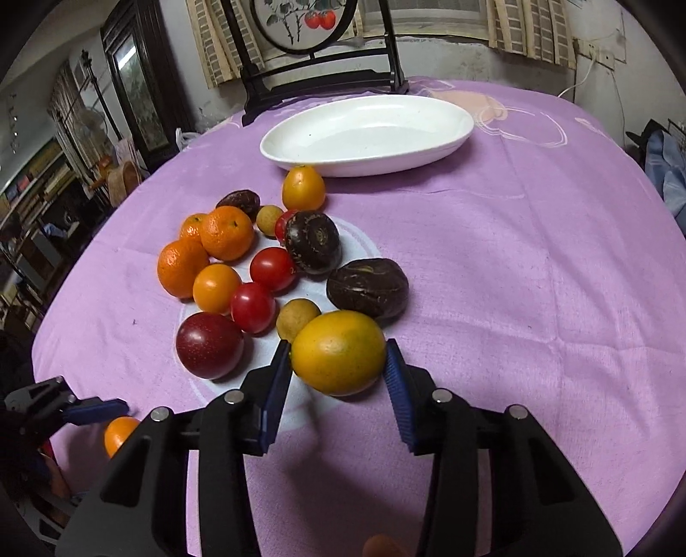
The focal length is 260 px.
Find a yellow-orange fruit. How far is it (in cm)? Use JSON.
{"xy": [338, 351], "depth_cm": 10.1}
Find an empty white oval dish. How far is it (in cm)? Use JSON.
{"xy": [367, 136], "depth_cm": 29.7}
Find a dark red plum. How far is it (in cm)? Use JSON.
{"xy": [209, 345], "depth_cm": 12.1}
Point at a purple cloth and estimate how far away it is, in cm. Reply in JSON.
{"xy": [535, 279], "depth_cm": 13.2}
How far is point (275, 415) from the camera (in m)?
0.080
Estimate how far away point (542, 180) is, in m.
0.186
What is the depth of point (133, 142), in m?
1.258
